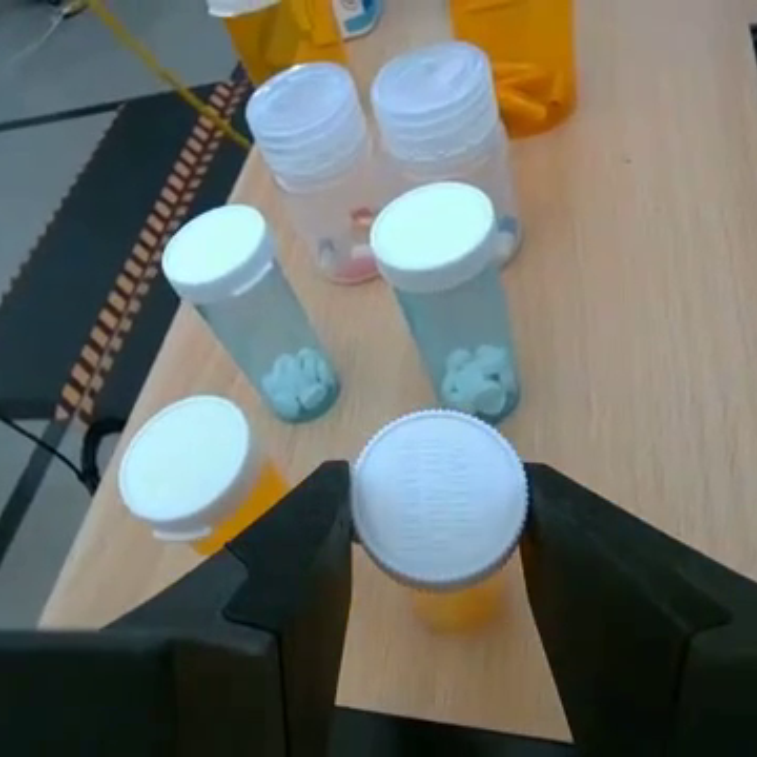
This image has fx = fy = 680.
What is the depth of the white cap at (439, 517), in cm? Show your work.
Actual span ≈ 2.6 cm
Edge pixels: (439, 411), (439, 589)
Span in pixels = 589 − 411 = 178 px
Distance = focal length × actual span / span in pixels = 680 × 2.6 / 178 = 9.9 cm
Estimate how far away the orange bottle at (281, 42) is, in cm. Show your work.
Actual span ≈ 4.1 cm
Edge pixels: (232, 42), (341, 42)
Span in pixels = 341 − 232 = 109 px
Distance = focal length × actual span / span in pixels = 680 × 4.1 / 109 = 25.6 cm
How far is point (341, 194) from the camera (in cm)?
20.3
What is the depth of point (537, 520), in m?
0.095
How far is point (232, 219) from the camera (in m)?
0.160
